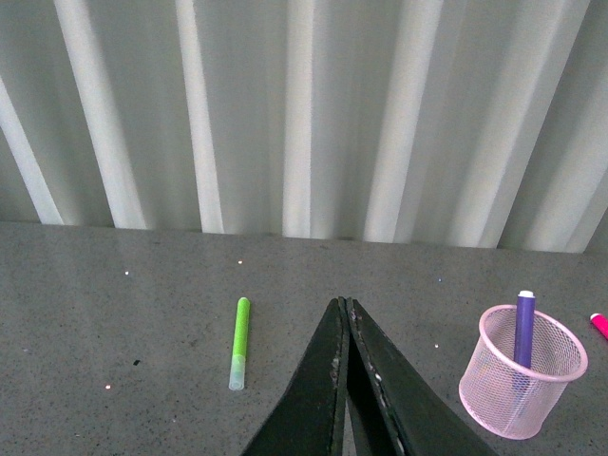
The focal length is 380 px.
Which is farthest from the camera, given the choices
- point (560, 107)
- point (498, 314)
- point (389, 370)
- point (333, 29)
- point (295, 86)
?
point (560, 107)

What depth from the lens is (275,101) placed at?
0.57 m

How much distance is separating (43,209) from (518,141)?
0.79 m

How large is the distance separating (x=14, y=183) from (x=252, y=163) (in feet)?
1.37

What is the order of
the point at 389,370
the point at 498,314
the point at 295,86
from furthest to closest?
1. the point at 295,86
2. the point at 498,314
3. the point at 389,370

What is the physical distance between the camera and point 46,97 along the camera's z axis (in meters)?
0.57

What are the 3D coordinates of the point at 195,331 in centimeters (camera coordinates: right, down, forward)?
(-13.4, 12.0, 46.6)

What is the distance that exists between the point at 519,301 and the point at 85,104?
61.7 cm

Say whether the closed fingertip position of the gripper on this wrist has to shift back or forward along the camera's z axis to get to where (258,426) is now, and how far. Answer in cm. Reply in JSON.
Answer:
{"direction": "forward", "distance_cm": 26.3}

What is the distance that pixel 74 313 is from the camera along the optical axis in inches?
19.08

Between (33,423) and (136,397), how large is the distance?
0.296 feet

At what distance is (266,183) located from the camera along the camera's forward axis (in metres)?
0.65

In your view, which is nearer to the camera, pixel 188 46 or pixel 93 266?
pixel 188 46

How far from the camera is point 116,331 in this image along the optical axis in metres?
0.46

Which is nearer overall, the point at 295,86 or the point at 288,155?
the point at 295,86

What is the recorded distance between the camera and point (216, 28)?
495mm

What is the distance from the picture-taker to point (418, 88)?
20.61 inches

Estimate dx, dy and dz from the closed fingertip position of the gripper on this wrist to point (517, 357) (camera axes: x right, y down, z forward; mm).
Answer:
(197, 98, 261)

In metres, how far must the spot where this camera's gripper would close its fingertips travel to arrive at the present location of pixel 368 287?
0.47

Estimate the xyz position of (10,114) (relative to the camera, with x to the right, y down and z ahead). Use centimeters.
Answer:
(-42.7, -17.4, 54.7)

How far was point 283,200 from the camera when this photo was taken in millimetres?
646

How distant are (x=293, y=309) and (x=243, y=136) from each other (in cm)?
28.0

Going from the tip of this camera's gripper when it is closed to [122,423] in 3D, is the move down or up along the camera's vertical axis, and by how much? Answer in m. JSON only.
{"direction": "down", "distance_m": 0.160}

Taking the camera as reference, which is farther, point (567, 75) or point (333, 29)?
point (567, 75)

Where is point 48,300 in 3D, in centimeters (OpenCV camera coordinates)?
(-34.3, 9.0, 50.5)

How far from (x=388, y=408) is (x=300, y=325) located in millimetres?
431

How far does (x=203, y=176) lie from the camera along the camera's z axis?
1.987ft
